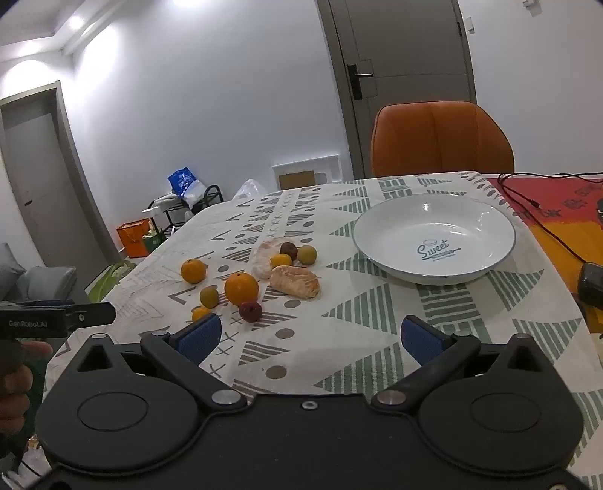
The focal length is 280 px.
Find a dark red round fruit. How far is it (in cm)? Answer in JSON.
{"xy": [250, 310], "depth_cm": 29.6}
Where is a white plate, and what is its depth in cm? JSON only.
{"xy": [424, 239], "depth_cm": 36.1}
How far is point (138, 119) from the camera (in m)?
1.840
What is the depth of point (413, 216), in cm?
39.6
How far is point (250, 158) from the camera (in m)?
1.902
